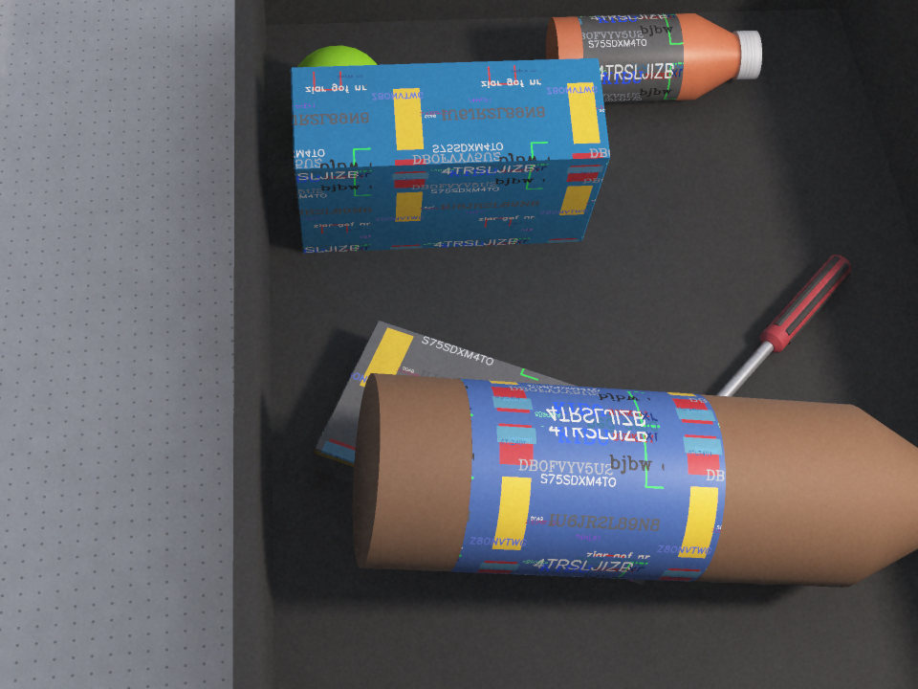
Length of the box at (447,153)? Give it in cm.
16.3cm
